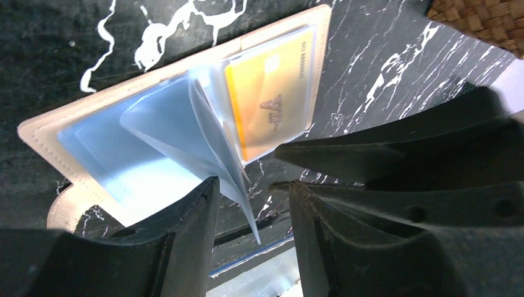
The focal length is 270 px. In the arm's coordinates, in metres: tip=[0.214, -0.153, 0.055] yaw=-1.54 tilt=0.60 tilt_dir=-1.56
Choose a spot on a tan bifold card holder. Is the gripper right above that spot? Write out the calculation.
Tan bifold card holder: pixel (172, 129)
Where the gripper would land: (214, 134)
Offset right in the image ~ -0.026 m
Offset up in the image ~ 0.029 m
Image right, in the arm's axes = (cos(yaw), sin(yaw)) = (cos(-1.54), sin(-1.54)) = (0.031, -1.000)
Image up, in the arm's axes = (-sin(yaw), cos(yaw)) = (1.000, 0.031)
Move = offset right * image right + offset up * image up = -0.026 * (0.031, -1.000) + 0.029 * (1.000, 0.031) = (0.028, 0.027) m
Target = tip + move = (0.214, -0.153) + (0.028, 0.027) = (0.242, -0.126) m
Distance to move = sqrt(0.028**2 + 0.027**2) = 0.039 m
Lined up (within 0.02 m)? 0.039 >= 0.02, so no
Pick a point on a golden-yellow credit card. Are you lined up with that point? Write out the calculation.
Golden-yellow credit card: pixel (268, 77)
Where the gripper would land: (214, 134)
Offset right in the image ~ 0.039 m
Offset up in the image ~ 0.031 m
Image right, in the arm's axes = (cos(yaw), sin(yaw)) = (cos(-1.54), sin(-1.54)) = (0.031, -1.000)
Image up, in the arm's axes = (-sin(yaw), cos(yaw)) = (1.000, 0.031)
Move = offset right * image right + offset up * image up = 0.039 * (0.031, -1.000) + 0.031 * (1.000, 0.031) = (0.032, -0.038) m
Target = tip + move = (0.214, -0.153) + (0.032, -0.038) = (0.246, -0.191) m
Distance to move = sqrt(0.032**2 + (-0.038)**2) = 0.050 m
Lined up (within 0.02 m)? 0.050 >= 0.02, so no
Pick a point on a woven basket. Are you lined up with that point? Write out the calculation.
Woven basket: pixel (488, 20)
Where the gripper would land: (214, 134)
Offset right in the image ~ 0.205 m
Offset up in the image ~ 0.039 m
Image right, in the arm's axes = (cos(yaw), sin(yaw)) = (cos(-1.54), sin(-1.54)) = (0.031, -1.000)
Image up, in the arm's axes = (-sin(yaw), cos(yaw)) = (1.000, 0.031)
Move = offset right * image right + offset up * image up = 0.205 * (0.031, -1.000) + 0.039 * (1.000, 0.031) = (0.045, -0.204) m
Target = tip + move = (0.214, -0.153) + (0.045, -0.204) = (0.259, -0.357) m
Distance to move = sqrt(0.045**2 + (-0.204)**2) = 0.209 m
Lined up (within 0.02 m)? 0.209 >= 0.02, so no
